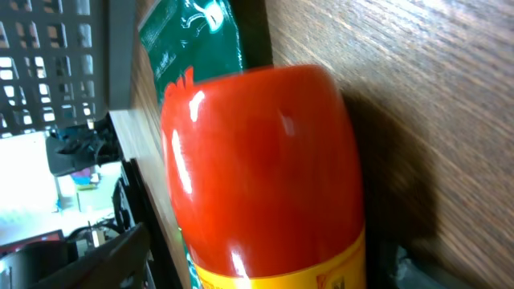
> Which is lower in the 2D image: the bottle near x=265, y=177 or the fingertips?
the fingertips
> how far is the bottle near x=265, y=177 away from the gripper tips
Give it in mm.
approximately 39 mm
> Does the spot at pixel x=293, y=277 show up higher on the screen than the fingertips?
no
